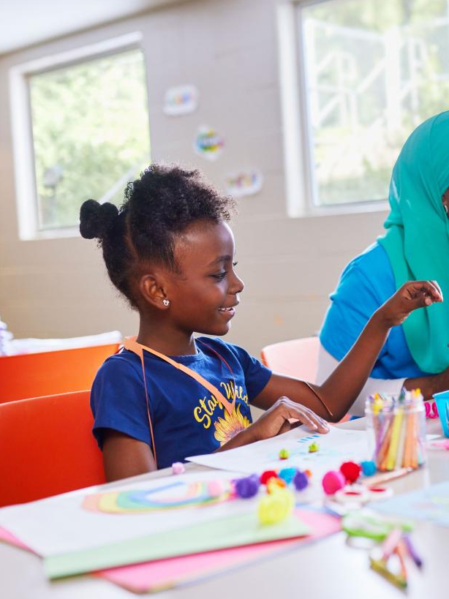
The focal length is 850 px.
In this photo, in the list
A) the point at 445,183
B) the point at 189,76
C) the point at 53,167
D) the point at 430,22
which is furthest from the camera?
the point at 53,167

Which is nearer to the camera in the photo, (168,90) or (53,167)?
(168,90)

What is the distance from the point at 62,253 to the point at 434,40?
2372mm

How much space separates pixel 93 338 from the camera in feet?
9.06

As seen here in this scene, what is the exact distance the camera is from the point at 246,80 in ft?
13.0

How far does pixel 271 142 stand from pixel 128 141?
1062 millimetres

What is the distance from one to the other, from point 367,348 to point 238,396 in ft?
0.75

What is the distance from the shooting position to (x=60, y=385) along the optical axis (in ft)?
8.08

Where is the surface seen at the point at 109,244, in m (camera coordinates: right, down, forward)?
(-0.20, -0.09, 1.48)

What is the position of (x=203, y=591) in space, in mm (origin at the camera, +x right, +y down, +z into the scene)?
(-15, 216, 628)

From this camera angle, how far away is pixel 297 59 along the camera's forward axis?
389 centimetres

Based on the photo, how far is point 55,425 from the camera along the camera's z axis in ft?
4.27

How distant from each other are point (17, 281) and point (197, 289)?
3.95 metres

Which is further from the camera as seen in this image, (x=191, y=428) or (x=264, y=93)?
(x=264, y=93)

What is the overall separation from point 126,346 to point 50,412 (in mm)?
160

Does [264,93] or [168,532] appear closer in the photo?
[168,532]

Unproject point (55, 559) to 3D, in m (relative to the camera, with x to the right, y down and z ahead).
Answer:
(-0.14, 0.21, 0.70)

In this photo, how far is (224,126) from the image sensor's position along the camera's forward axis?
160 inches

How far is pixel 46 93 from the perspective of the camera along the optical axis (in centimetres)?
509

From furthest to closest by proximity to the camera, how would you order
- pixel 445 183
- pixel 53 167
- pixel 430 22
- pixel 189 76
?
1. pixel 53 167
2. pixel 189 76
3. pixel 430 22
4. pixel 445 183

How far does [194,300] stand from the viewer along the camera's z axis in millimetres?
1380

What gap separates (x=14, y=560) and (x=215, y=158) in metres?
3.48

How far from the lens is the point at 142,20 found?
4368mm
